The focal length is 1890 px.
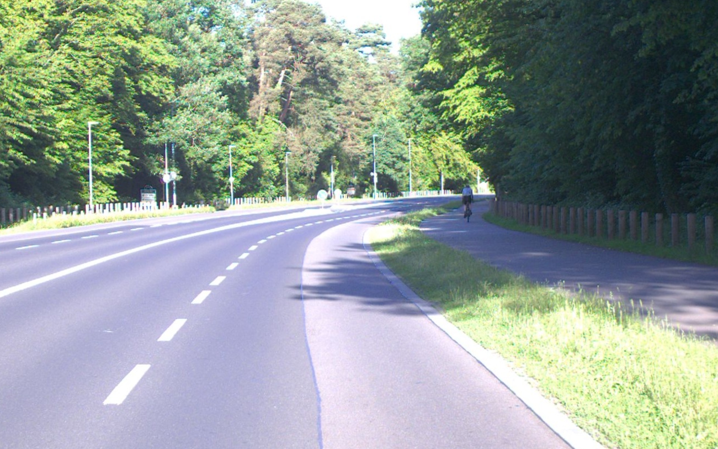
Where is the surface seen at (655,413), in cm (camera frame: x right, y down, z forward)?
(196, 125, 1259)

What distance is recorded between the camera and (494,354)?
17442 millimetres

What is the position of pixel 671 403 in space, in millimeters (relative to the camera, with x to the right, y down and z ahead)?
(2135, 1214, 13001)

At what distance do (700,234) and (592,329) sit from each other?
23.3 m

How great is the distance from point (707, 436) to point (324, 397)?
11.2ft

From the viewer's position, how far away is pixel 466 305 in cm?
2386

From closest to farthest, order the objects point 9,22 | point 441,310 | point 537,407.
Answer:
point 537,407 < point 441,310 < point 9,22

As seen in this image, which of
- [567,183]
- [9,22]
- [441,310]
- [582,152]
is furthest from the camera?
[9,22]

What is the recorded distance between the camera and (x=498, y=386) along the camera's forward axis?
14644mm

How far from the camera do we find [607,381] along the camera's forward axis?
48.4 ft

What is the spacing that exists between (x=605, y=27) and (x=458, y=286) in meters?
20.4

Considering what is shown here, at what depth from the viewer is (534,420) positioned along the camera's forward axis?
12.6 meters

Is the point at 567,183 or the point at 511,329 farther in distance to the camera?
the point at 567,183

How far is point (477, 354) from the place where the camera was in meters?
17.4

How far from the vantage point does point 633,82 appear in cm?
4861

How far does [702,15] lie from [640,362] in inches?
853

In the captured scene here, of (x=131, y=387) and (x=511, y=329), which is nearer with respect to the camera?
(x=131, y=387)

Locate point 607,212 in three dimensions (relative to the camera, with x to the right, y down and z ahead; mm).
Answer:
(6660, -321, 50864)

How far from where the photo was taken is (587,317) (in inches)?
781

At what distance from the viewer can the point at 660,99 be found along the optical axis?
141 feet

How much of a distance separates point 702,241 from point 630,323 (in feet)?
62.7

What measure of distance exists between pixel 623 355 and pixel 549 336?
9.38ft

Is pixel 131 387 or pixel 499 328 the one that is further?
pixel 499 328
